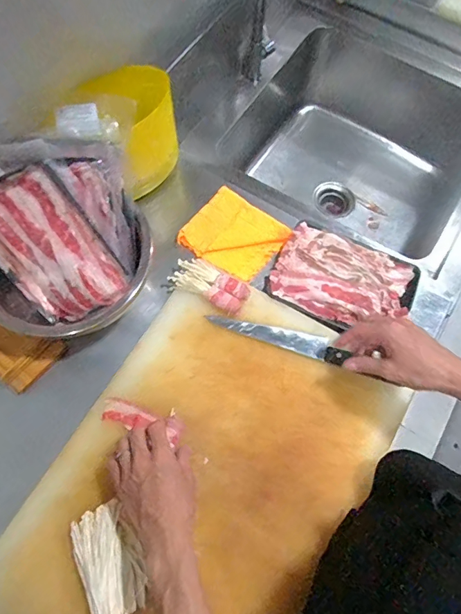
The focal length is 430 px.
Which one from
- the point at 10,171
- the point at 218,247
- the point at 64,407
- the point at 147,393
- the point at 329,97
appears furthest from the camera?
the point at 329,97

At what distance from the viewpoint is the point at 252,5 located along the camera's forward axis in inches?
33.66

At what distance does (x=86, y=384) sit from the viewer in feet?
2.72

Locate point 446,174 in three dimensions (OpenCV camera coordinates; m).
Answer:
(0.597, -0.366, 1.187)

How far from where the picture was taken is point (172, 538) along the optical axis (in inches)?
17.61

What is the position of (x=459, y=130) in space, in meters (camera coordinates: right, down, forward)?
(0.575, -0.445, 1.081)

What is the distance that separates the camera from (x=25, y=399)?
2.557 feet

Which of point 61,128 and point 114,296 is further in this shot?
point 114,296

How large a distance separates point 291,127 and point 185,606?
1151 mm

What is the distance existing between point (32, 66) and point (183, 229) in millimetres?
363

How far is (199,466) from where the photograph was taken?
0.59 m

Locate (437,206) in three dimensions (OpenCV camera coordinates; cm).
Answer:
(57.3, -27.8, 118.9)

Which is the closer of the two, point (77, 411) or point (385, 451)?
point (385, 451)

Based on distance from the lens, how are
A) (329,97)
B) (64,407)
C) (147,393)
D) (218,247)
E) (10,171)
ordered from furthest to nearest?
(329,97)
(64,407)
(218,247)
(147,393)
(10,171)

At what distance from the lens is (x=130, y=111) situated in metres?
0.59

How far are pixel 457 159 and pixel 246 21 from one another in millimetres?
661

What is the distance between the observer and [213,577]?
0.54 metres

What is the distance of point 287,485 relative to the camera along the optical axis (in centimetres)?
59.3

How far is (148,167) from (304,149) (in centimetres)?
61.2

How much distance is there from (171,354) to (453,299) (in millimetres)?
508

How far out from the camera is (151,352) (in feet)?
2.11

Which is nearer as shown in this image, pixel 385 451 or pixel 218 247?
pixel 385 451

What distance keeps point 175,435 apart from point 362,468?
0.26m
